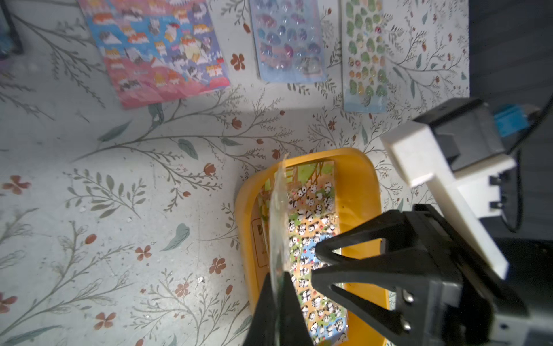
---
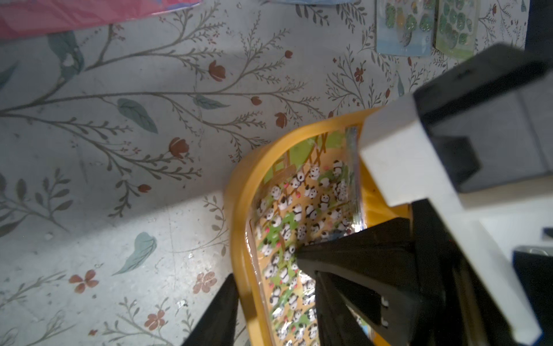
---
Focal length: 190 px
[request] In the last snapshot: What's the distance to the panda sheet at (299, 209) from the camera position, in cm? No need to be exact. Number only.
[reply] 14
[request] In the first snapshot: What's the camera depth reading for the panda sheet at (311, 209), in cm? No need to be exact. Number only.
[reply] 22
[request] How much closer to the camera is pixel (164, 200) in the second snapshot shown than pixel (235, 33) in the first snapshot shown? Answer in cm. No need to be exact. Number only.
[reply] 8
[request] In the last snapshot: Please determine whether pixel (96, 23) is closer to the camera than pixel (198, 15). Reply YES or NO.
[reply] YES
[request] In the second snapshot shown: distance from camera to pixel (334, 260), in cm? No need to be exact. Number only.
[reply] 11
